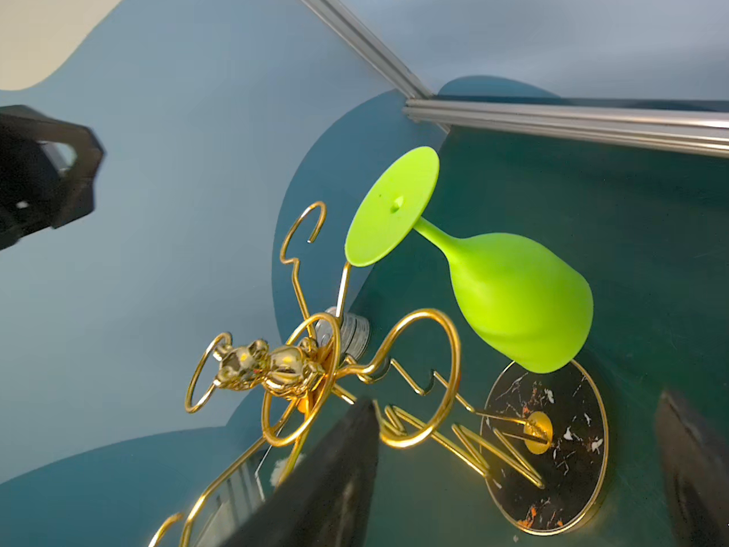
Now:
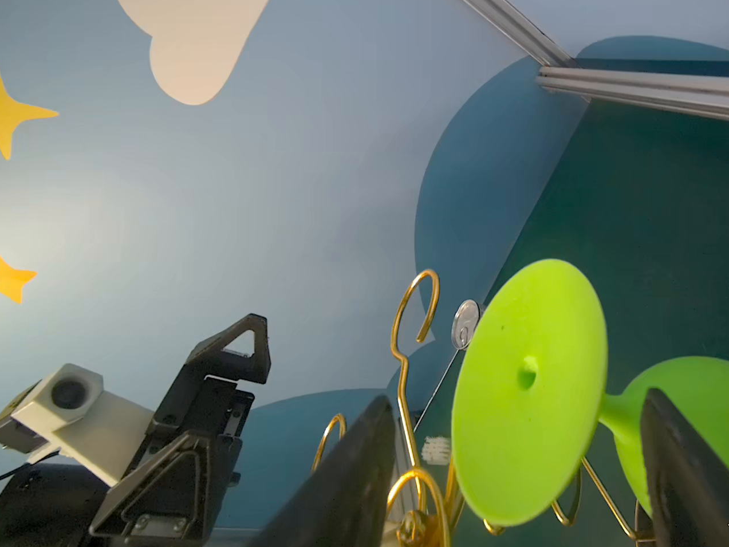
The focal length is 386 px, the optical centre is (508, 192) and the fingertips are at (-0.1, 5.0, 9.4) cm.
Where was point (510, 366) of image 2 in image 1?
[386, 206]
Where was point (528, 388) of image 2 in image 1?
[394, 212]
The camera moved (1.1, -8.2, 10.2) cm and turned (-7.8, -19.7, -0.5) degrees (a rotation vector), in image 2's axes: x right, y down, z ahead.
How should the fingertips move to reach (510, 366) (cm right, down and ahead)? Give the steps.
Same point in image 1: (386, 206)
Lens distortion: small
With the camera's turn undone = (386, 206) rotated by (7.8, 19.7, 0.5) degrees = (523, 153)
Shift in y = 153 - 366 = -213 px
Pixels from centre = 153 - 192 = -39 px
Depth = (focal length * move down - pixels from centre * move ahead) / shift = (386 * (-8.2) - (-39) * 10.2) / (-213) = (-3165.2 - (-397.8)) / (-213) = -2767.4 / (-213) = 13.0 cm
Right of the camera ~ 0.1 cm
Down from the camera ~ 5.5 cm
From the fingertips = (right, down, depth) - fingertips = (0.1, 5.5, 13.0) - (-0.1, 5.0, 9.4) = (0.2, 0.5, 3.6) cm
Between the fingers? no
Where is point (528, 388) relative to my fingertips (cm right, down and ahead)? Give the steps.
Same point in image 1: (394, 212)
Lens distortion: small
With the camera's turn undone = (394, 212) rotated by (7.8, 19.7, 0.5) degrees = (530, 159)
Shift in y = 159 - 388 = -229 px
Pixels from centre = 159 - 192 = -33 px
Depth = (focal length * move down - pixels from centre * move ahead) / shift = (386 * (-8.2) - (-33) * 10.2) / (-229) = (-3165.2 - (-336.6)) / (-229) = -2828.6 / (-229) = 12.4 cm
Right of the camera ~ 0.6 cm
Down from the camera ~ 5.9 cm
From the fingertips = (right, down, depth) - fingertips = (0.6, 5.9, 12.4) - (-0.1, 5.0, 9.4) = (0.7, 0.9, 3.0) cm
Between the fingers? no
